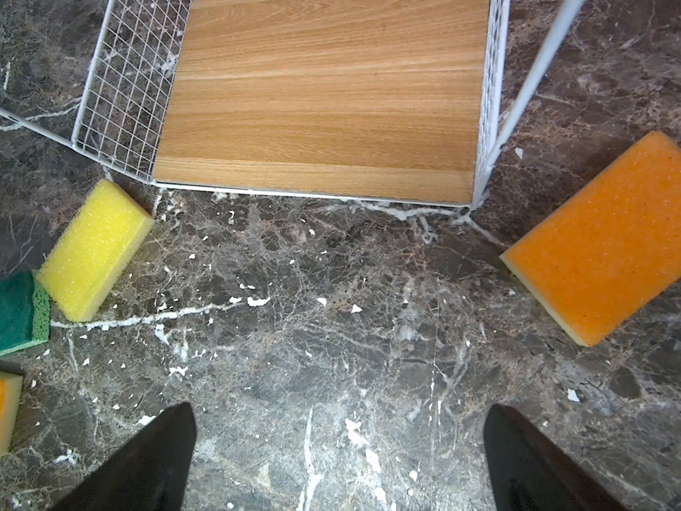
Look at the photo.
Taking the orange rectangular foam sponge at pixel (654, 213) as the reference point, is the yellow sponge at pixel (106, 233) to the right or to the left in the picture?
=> left
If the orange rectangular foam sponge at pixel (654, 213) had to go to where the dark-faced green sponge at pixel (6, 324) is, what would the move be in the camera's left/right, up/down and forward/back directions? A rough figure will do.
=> left: 21 inches, down: 4 inches, forward: 5 inches
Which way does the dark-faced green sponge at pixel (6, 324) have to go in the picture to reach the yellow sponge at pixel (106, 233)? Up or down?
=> up
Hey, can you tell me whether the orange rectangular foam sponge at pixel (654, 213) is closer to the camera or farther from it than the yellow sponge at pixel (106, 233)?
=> closer
